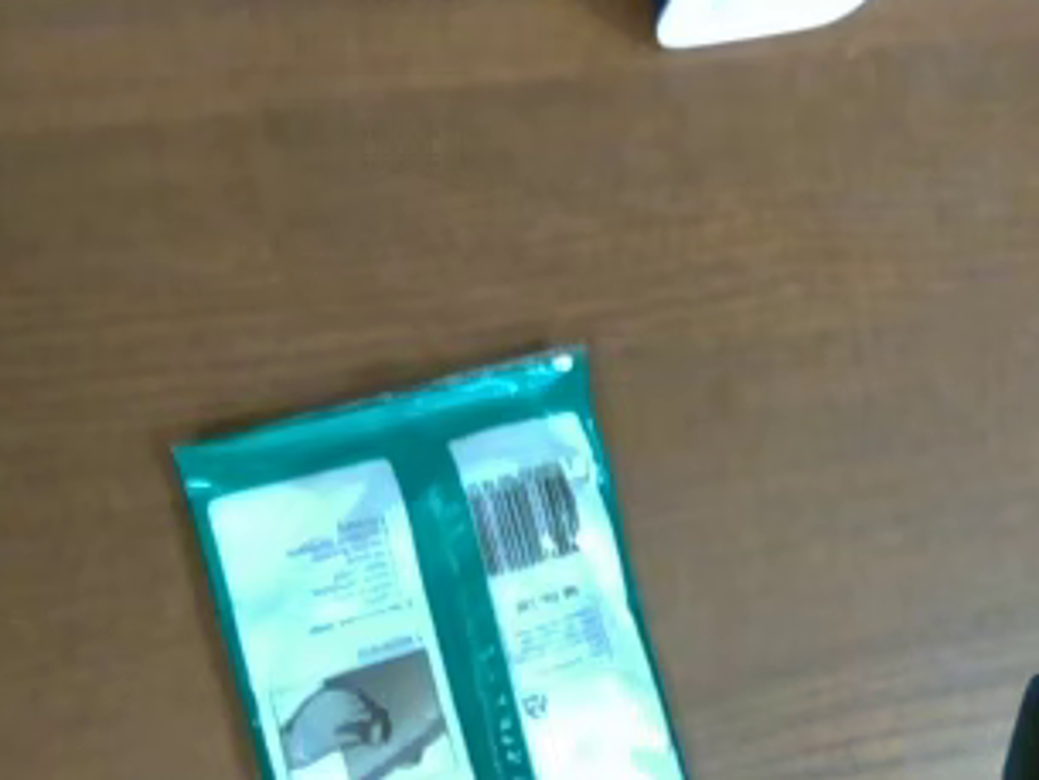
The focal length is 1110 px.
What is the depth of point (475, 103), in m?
0.405
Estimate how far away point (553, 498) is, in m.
0.375
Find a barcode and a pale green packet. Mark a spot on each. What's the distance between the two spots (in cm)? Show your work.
Barcode: pixel (522, 502), depth: about 37.2 cm
Pale green packet: pixel (441, 655), depth: about 35.5 cm
Offset across the image: about 5.4 cm
Depth offset = 37.2 - 35.5 = 1.7 cm
Total distance = sqrt(offset across the image^2 + depth offset^2) = sqrt(5.4^2 + 1.7^2) = 5.7 cm
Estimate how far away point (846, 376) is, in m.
0.419
